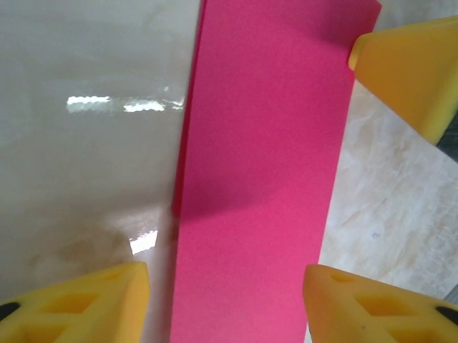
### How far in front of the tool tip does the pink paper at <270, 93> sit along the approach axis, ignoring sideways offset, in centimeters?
4.8cm

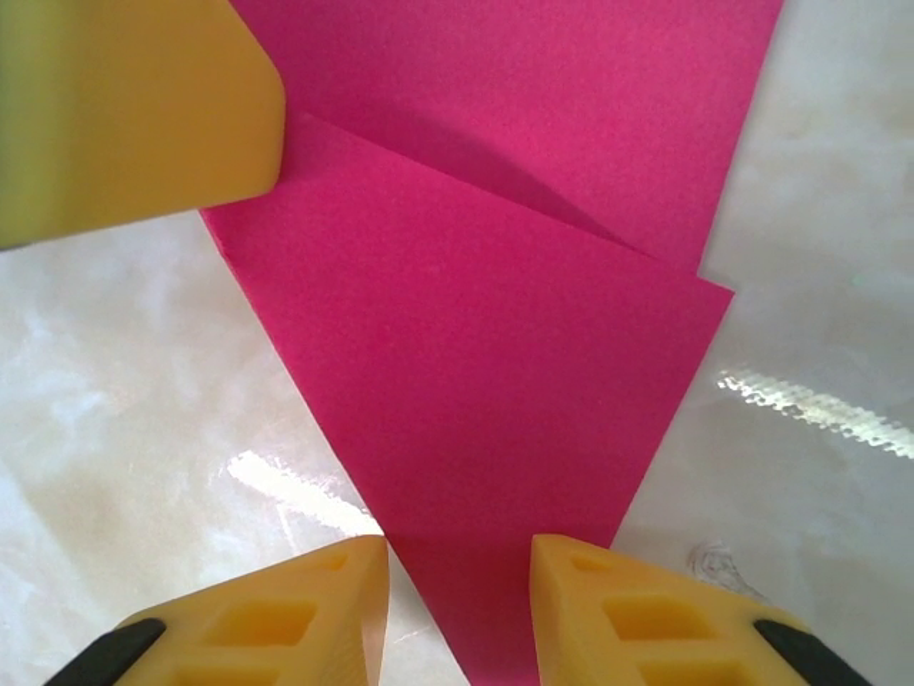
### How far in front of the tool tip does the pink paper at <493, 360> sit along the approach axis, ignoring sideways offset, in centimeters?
1.4cm

